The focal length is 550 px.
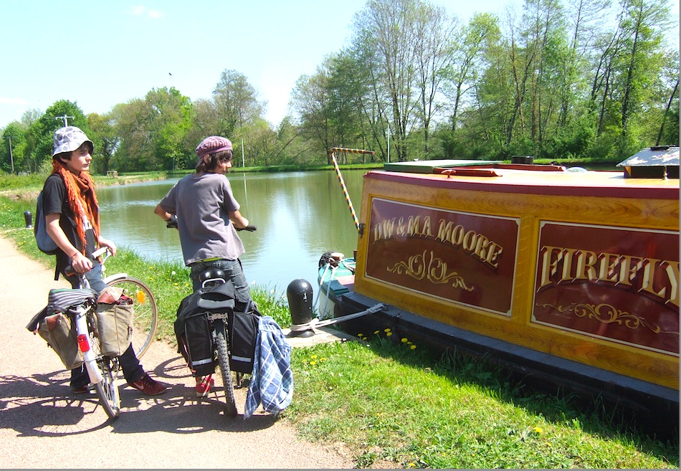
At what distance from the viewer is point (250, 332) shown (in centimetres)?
347

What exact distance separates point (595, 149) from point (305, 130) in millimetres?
26577

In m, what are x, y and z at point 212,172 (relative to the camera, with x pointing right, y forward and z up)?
(-0.89, 3.83, 0.44)

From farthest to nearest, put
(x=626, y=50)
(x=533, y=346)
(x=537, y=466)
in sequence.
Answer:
1. (x=626, y=50)
2. (x=533, y=346)
3. (x=537, y=466)

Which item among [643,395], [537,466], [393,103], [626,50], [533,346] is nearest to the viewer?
[537,466]

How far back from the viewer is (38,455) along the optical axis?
3.07 m

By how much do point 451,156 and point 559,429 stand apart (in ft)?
132

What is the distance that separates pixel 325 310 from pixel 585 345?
3464 millimetres

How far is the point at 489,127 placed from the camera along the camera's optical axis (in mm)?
42094

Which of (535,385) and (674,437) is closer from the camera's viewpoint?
(674,437)

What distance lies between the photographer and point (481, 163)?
267 inches

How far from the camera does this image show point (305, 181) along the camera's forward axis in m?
34.1

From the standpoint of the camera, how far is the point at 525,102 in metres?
40.7

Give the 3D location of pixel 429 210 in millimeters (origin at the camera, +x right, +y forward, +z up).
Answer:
(765, 4742, 217)

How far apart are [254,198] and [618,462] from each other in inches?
869

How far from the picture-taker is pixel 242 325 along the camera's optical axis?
3.46m

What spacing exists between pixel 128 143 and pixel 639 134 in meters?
61.9

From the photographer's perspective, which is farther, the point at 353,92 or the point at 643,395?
the point at 353,92

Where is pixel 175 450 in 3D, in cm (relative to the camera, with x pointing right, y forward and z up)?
(-93, 309, -121)

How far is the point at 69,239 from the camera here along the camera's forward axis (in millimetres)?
3746

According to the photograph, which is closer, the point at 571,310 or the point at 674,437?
the point at 674,437

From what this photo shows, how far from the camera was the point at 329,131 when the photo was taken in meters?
50.8

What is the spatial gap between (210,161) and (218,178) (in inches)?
5.1
